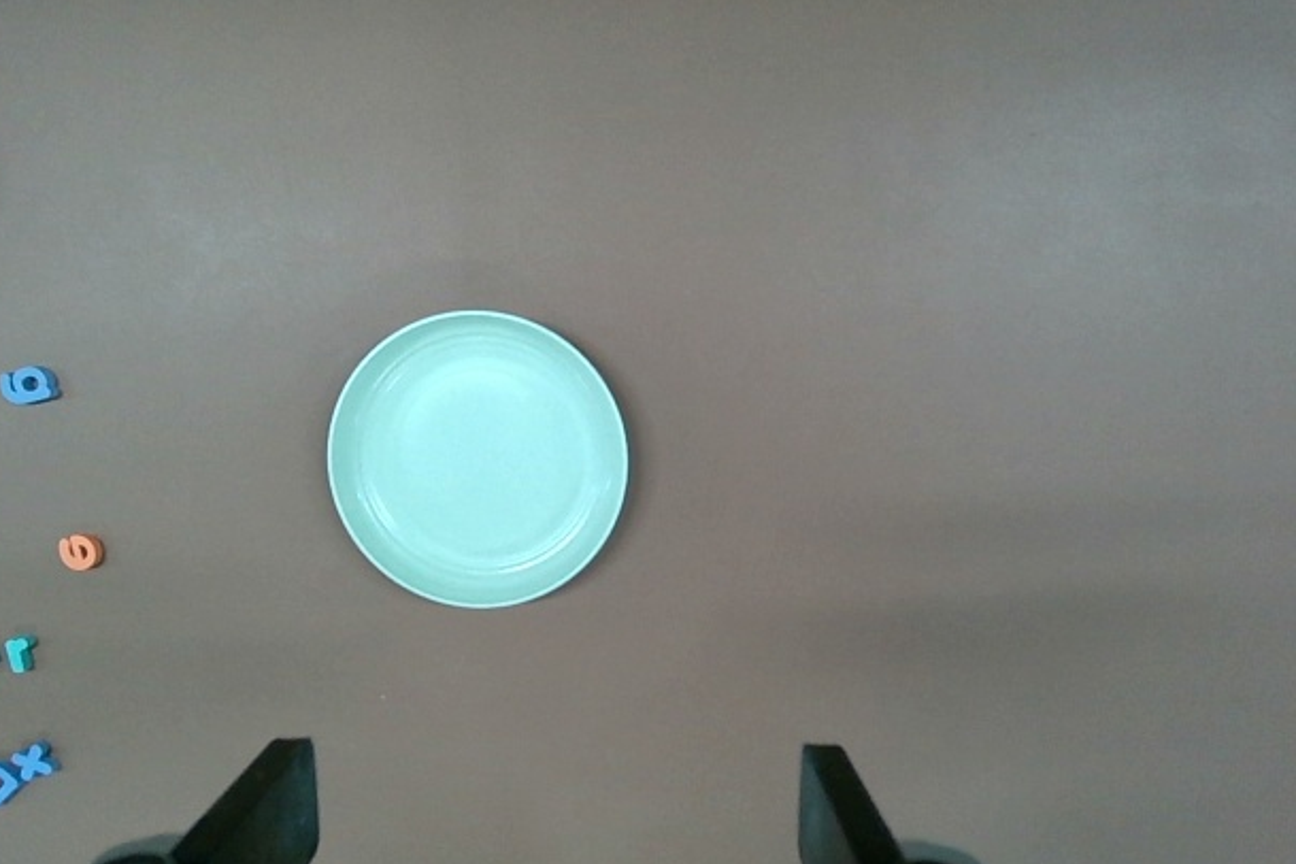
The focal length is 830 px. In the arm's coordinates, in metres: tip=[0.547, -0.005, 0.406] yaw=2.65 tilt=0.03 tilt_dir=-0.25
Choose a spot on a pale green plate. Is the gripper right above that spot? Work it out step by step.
Pale green plate: pixel (475, 443)
Where the gripper would land: (613, 481)
Error right in the image ~ -0.094 m
Error up in the image ~ 0.025 m
Image right, in the arm's axes = (cos(yaw), sin(yaw)) = (cos(2.65), sin(2.65)) = (-0.882, 0.472)
Image up, in the arm's axes = (-sin(yaw), cos(yaw)) = (-0.472, -0.882)
Move = error right * image right + error up * image up = -0.094 * (-0.882, 0.472) + 0.025 * (-0.472, -0.882) = (0.071, -0.066) m
Target = tip + move = (0.547, -0.005) + (0.071, -0.066) = (0.618, -0.071) m
Length of the move = sqrt(0.071**2 + (-0.066)**2) = 0.097 m
Lined up (within 0.02 m)? 0.097 >= 0.02, so no
